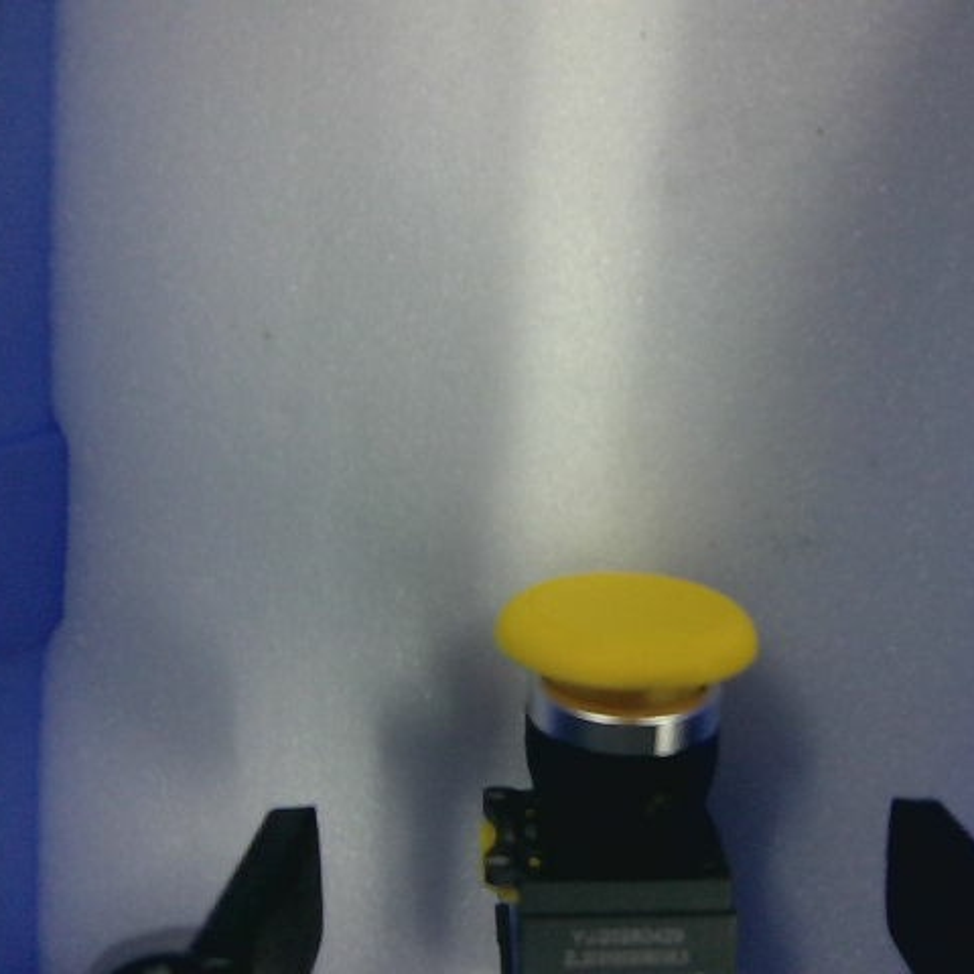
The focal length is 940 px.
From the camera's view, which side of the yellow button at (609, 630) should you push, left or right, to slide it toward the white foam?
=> right
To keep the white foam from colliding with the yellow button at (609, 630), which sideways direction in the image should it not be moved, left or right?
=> right
